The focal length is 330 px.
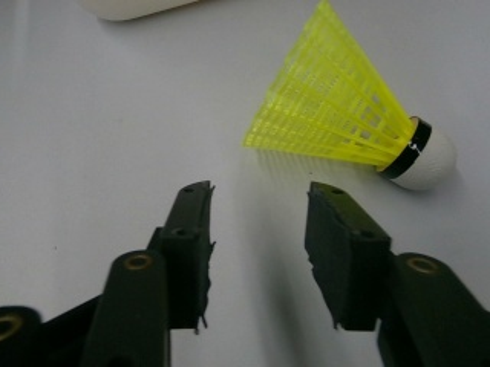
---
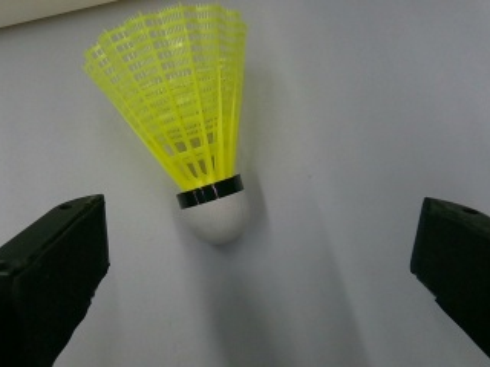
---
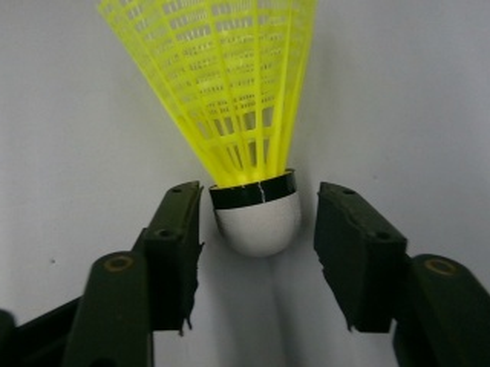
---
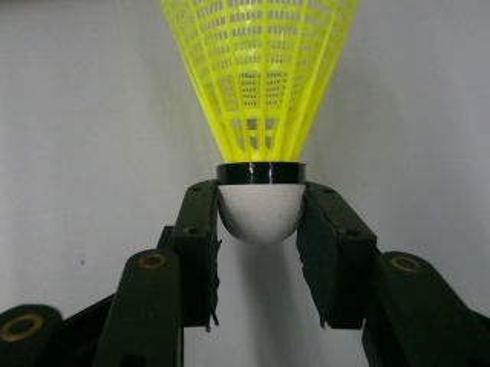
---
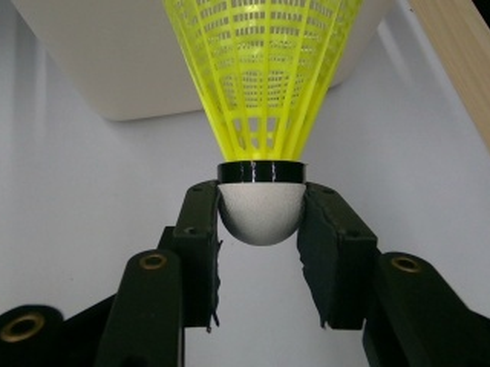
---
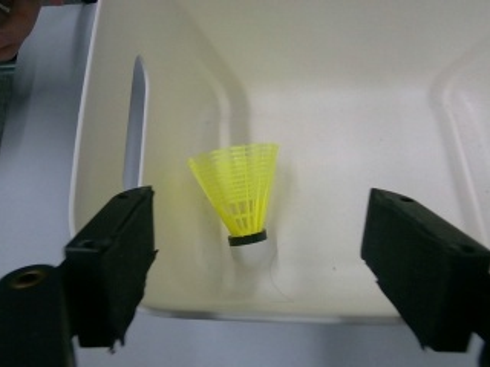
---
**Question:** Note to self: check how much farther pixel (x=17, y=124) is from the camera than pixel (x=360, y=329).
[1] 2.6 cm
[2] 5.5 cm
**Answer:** [2]

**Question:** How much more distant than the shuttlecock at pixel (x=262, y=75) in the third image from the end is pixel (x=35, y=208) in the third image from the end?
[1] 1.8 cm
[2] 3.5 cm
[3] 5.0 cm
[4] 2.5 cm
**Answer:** [3]

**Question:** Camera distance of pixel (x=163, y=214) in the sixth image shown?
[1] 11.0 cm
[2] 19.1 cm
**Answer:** [2]

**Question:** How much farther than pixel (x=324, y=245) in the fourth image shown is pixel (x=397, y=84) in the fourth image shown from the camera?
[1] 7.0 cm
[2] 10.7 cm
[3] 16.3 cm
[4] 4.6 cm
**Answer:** [1]

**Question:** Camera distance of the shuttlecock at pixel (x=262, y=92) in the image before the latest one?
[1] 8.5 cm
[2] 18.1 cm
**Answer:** [1]

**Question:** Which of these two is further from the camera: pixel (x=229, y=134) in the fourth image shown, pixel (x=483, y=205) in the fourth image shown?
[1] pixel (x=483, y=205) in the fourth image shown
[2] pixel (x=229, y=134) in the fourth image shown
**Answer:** [1]

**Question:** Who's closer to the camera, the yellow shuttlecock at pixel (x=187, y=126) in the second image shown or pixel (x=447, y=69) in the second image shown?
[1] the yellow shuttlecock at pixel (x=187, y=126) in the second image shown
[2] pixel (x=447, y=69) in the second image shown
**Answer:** [1]

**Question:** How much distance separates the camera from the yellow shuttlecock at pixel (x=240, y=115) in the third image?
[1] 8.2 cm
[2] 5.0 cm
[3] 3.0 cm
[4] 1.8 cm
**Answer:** [1]

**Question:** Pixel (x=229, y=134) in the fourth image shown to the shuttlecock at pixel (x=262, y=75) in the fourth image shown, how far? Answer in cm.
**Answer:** 1.7 cm

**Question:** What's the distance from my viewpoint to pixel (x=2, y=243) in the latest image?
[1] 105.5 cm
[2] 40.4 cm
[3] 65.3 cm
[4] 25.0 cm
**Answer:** [4]

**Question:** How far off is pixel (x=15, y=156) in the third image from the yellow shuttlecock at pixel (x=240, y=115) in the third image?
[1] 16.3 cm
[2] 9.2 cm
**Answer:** [2]

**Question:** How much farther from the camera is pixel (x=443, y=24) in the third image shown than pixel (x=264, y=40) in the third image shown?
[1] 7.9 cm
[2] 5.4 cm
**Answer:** [2]

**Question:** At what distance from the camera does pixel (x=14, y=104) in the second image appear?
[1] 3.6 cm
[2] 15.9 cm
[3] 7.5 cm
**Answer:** [2]

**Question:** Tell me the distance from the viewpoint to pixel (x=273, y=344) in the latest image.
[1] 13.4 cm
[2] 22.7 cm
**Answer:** [2]

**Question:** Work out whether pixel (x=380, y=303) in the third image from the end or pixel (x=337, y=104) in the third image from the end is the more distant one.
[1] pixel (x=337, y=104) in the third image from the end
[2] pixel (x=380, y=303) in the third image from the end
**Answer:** [1]

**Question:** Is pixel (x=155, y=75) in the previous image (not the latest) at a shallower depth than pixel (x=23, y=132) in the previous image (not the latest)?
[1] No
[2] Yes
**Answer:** [2]

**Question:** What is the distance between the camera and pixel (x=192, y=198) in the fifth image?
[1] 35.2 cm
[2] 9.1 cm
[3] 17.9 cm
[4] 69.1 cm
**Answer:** [2]

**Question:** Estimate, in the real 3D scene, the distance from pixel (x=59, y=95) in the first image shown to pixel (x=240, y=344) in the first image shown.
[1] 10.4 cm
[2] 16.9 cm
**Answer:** [2]

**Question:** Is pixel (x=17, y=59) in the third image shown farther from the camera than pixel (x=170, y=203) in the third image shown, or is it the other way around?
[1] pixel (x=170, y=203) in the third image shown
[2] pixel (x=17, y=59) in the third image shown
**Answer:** [2]

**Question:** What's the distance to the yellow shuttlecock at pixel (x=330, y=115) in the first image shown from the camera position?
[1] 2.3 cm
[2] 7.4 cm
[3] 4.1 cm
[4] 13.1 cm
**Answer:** [4]

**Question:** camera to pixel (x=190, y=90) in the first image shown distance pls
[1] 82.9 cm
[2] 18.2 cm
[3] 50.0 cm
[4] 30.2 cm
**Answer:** [2]

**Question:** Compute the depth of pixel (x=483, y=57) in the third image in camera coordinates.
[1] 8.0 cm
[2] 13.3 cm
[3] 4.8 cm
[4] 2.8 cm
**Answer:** [2]

